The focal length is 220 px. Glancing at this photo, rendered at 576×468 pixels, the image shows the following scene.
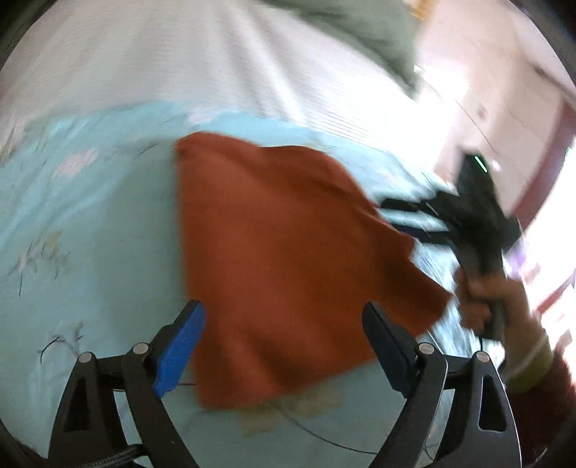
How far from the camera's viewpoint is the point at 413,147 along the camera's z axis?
22.55 inches

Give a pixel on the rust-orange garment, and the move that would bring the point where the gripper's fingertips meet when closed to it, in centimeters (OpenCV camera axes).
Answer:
[288, 259], offset (0.4, -2.0, 6.3)

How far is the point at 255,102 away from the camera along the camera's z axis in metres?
0.36

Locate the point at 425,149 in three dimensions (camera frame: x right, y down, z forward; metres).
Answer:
(0.483, -0.318, 0.600)

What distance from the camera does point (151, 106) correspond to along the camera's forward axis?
0.29 m

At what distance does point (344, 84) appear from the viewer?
0.38m

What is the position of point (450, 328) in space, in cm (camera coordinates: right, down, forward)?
(20.7, 10.7, 20.4)

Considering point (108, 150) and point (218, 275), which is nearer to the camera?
point (218, 275)

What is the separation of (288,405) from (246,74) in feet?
1.53

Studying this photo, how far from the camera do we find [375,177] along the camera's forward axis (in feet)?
1.28

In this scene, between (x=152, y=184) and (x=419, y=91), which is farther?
(x=419, y=91)

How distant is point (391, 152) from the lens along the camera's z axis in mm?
550

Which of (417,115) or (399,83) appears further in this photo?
(417,115)

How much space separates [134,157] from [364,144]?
1.669 feet

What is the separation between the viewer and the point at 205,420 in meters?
0.11

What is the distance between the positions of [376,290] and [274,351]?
0.12 meters

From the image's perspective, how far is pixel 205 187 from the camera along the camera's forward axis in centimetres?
20.1

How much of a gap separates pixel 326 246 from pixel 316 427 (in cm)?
16.5
